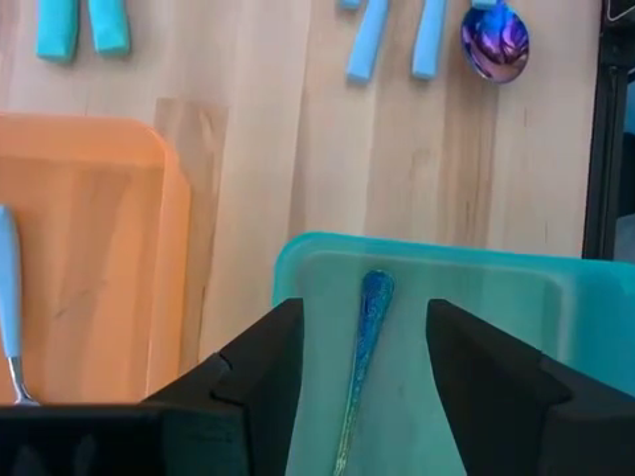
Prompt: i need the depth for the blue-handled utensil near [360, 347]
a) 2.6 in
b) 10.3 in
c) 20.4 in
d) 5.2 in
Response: b

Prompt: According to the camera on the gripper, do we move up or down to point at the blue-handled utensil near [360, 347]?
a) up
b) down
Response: b

